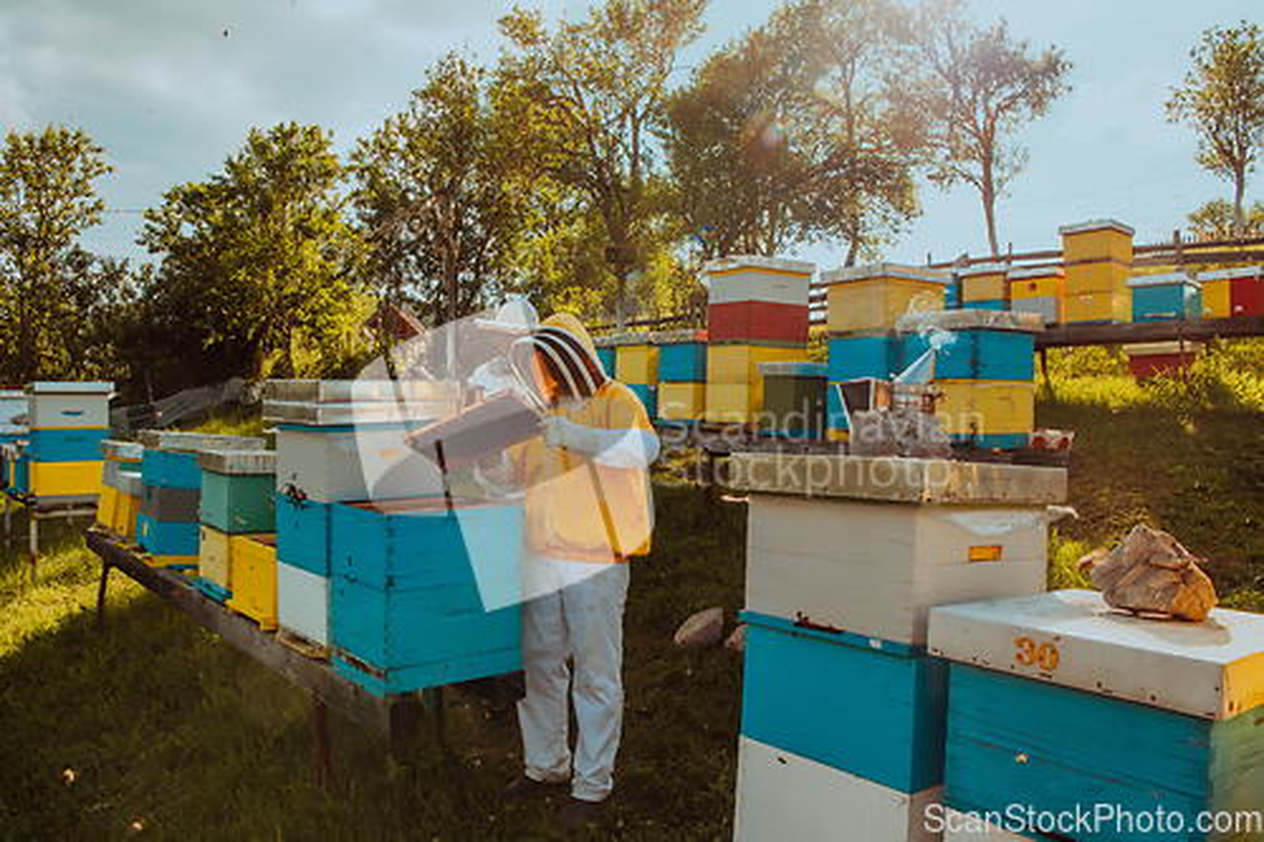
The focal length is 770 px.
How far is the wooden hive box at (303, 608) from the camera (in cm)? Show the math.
Endpoints: (278, 561), (327, 645)
Actual size ≈ 34.9 cm
Apparent size = √((327 - 278)² + (645 - 561)²) = 97 px
Depth = focal length × actual size / apparent size = 770 × 34.9 / 97 = 277.0 cm
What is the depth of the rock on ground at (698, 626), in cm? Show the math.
Endpoints: (674, 635), (723, 635)
Actual size ≈ 27.9 cm
Apparent size = 723 - 674 = 49 px
Depth = focal length × actual size / apparent size = 770 × 27.9 / 49 = 438.4 cm
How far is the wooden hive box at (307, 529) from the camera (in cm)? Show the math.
Endpoints: (276, 493), (328, 576)
Actual size ≈ 33.9 cm
Apparent size = √((328 - 276)² + (576 - 493)²) = 98 px
Depth = focal length × actual size / apparent size = 770 × 33.9 / 98 = 266.4 cm
